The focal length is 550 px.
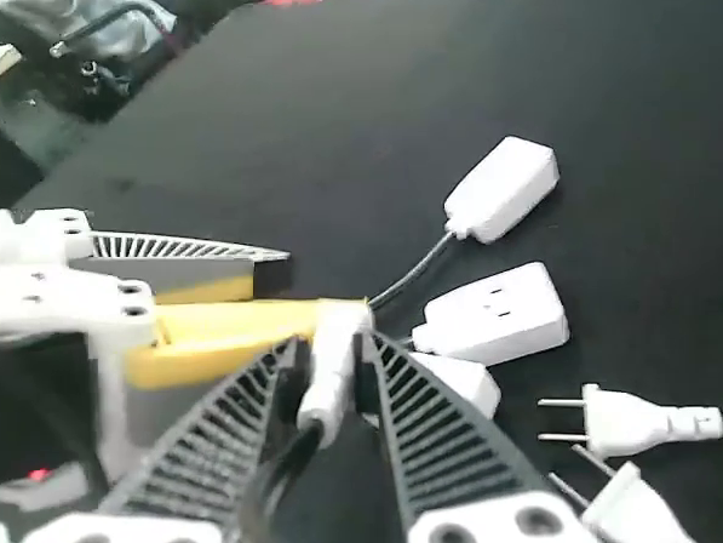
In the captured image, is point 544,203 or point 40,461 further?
point 544,203

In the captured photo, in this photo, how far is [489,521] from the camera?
7.6 centimetres

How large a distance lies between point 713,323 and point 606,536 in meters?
0.08

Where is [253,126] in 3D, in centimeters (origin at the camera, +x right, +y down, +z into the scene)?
(-8.4, -11.2, 42.7)

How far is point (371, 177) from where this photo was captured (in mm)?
321

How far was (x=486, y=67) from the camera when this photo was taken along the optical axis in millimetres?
343

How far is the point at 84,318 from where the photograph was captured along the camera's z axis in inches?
4.41

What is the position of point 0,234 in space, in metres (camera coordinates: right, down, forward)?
(-0.095, -0.010, 0.145)

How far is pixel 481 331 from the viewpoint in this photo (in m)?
0.20

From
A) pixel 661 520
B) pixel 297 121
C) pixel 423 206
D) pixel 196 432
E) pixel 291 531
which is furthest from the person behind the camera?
pixel 297 121

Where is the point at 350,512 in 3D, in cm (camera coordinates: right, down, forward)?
(-0.4, 8.7, 20.0)

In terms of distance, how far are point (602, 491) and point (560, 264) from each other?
3.77 inches

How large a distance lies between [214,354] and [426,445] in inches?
2.06

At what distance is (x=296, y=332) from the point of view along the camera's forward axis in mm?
128

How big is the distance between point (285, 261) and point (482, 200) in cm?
11.1

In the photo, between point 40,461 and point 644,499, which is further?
point 644,499

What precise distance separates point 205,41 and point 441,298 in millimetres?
506

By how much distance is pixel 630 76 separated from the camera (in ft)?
0.93

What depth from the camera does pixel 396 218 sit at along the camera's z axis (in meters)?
0.29

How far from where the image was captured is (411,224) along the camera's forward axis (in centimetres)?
28.1

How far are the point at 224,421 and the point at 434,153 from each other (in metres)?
0.24

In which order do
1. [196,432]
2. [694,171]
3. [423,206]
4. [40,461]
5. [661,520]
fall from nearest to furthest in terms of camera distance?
[196,432], [40,461], [661,520], [694,171], [423,206]
